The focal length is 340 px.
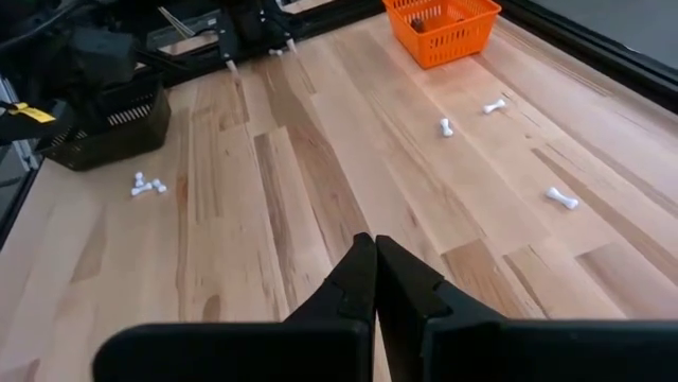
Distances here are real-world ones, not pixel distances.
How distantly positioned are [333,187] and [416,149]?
10.0 cm

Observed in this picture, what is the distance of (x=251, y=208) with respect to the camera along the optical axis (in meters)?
0.36

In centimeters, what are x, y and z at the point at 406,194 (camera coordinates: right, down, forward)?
(5.9, 0.4, 33.5)

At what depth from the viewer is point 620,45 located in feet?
1.27

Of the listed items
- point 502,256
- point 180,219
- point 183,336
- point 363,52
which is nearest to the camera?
point 183,336

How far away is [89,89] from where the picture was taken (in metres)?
0.37

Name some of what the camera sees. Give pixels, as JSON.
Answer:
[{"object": "black tray", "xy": [107, 118]}]

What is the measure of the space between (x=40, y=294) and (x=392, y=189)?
0.37 meters

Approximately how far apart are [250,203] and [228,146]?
112 mm

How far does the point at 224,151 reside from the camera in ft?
1.44

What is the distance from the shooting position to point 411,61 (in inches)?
19.21

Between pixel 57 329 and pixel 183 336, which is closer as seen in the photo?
pixel 183 336

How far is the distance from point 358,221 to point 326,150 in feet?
0.37

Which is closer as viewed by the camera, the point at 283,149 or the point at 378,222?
the point at 378,222

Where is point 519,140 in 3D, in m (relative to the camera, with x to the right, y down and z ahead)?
(0.179, -0.051, 0.351)

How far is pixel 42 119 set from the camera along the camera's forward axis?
0.31 m

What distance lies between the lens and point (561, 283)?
252 millimetres

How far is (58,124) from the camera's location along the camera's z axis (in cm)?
32.0
